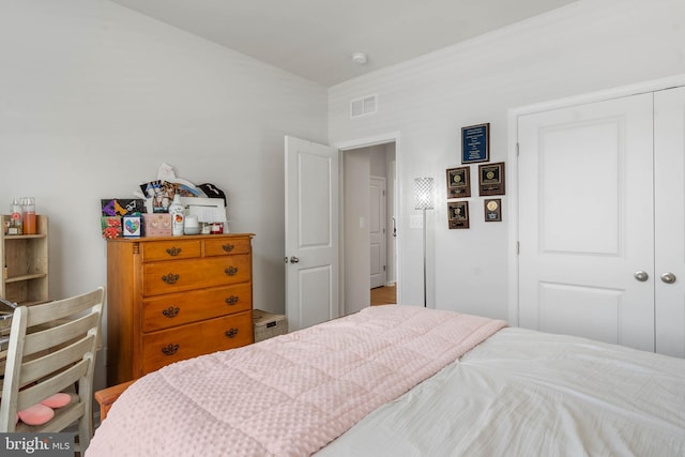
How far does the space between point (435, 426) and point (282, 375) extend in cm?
50

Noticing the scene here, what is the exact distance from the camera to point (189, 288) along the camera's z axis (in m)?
2.38

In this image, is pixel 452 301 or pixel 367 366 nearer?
pixel 367 366

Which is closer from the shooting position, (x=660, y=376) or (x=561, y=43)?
(x=660, y=376)

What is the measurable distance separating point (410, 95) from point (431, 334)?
2.53m

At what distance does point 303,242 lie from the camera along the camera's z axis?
3561mm

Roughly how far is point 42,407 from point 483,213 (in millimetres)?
2972

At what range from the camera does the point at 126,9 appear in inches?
102

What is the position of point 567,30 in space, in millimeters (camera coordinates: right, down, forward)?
(1580, -1388, 2586)

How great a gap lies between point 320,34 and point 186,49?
1.07 metres

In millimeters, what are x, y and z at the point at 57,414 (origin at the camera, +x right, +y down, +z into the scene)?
(-1270, 829, 1642)

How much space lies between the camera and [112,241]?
2.37 m

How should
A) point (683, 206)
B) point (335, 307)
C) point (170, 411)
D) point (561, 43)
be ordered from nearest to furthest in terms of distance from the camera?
point (170, 411), point (683, 206), point (561, 43), point (335, 307)

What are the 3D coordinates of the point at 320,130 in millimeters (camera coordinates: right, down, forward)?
(-243, -1092, 4090)

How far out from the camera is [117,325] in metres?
2.35

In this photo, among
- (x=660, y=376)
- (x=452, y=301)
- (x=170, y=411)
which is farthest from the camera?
(x=452, y=301)

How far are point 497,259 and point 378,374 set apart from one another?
2092mm

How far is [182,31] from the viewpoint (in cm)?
291

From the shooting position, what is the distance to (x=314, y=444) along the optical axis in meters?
0.85

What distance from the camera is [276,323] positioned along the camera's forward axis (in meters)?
3.00

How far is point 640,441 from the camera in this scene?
2.83ft

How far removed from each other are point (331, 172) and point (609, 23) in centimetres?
249

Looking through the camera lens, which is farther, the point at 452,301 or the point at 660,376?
the point at 452,301
